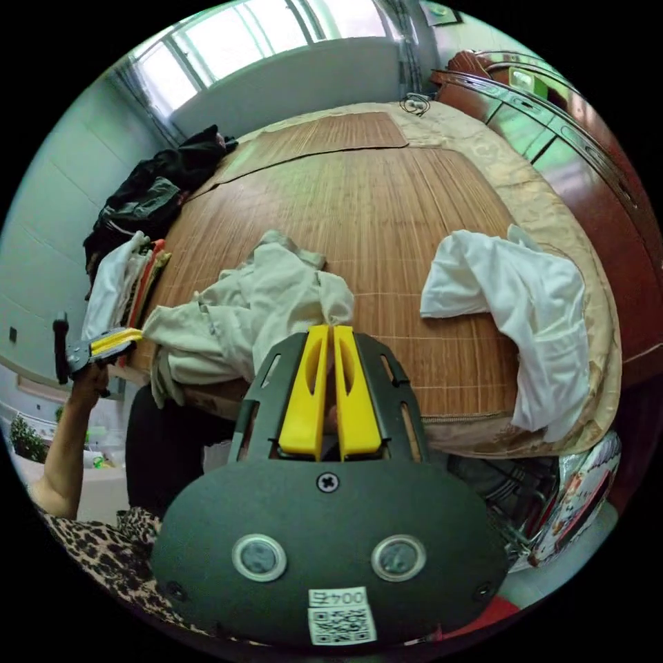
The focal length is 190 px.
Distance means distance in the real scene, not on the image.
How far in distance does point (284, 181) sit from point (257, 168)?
0.233m

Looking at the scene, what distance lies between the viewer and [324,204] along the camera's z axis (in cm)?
37.1

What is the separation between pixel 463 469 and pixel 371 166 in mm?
1010

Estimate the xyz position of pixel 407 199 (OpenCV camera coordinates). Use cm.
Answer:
(15.7, -28.8, 33.4)

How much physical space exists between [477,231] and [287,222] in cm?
39.3

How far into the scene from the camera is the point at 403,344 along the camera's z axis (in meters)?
0.249

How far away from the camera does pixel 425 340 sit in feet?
0.801

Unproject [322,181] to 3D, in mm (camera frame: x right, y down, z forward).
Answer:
(-28, -397, 405)

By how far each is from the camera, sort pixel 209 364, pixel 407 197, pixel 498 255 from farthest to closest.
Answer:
pixel 407 197 → pixel 209 364 → pixel 498 255

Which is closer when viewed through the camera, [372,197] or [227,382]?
[227,382]

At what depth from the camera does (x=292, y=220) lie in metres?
0.373

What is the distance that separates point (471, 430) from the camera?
0.665 ft

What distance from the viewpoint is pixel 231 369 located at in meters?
0.259

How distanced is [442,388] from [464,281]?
15.4 cm

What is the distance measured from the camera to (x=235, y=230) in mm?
415

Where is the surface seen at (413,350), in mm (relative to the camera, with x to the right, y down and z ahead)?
(107, 19, 244)

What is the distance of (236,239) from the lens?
40.0 cm

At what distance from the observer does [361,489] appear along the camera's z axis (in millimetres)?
43

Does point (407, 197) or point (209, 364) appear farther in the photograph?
point (407, 197)

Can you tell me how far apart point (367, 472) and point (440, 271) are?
28.6cm

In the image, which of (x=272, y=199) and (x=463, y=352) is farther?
(x=272, y=199)

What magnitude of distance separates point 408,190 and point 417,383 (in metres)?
0.405

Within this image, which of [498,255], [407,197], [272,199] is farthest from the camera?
[272,199]
